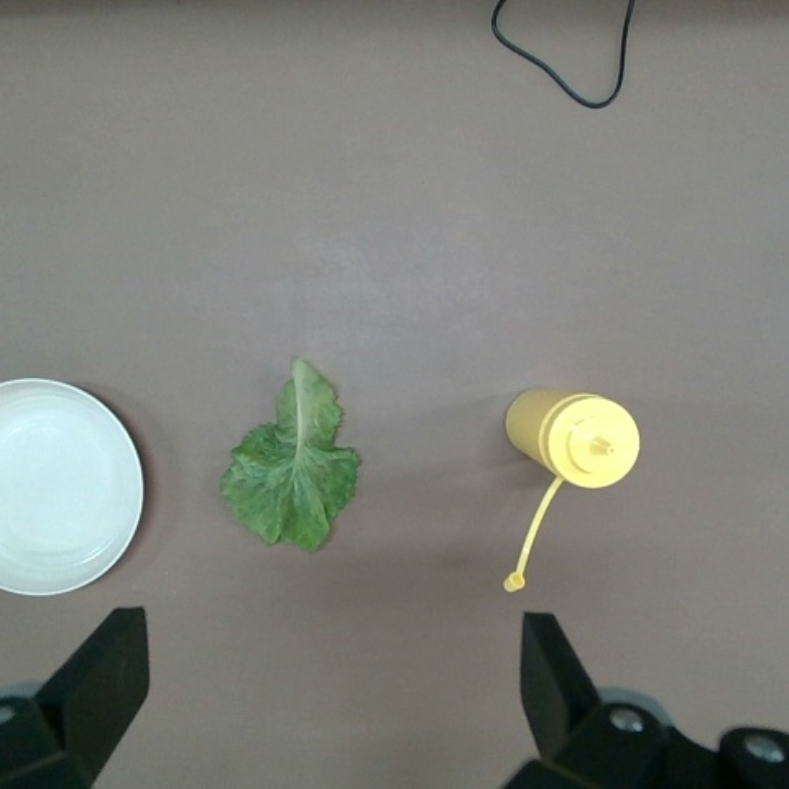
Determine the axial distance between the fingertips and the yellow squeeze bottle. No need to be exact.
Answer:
About 26 centimetres
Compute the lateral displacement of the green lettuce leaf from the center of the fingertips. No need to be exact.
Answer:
Left: 7 centimetres
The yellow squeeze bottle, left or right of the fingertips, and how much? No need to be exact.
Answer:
Right: 14 centimetres
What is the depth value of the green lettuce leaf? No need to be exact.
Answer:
About 58 centimetres
